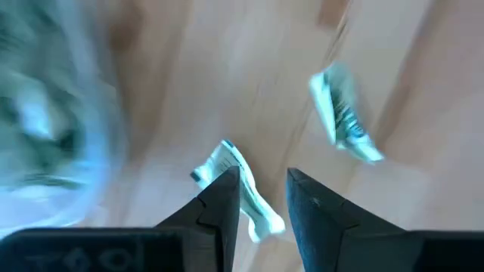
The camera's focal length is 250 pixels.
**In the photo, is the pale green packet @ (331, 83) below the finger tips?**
No.

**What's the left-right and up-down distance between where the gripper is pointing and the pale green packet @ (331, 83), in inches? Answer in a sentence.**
You'd go 1.5 inches right and 1.5 inches up.

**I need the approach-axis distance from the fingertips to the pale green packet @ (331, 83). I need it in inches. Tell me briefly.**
Roughly 1.5 inches ahead of the tips.

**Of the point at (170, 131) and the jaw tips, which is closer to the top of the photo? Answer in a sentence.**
The point at (170, 131) is closer to the top edge than the jaw tips.

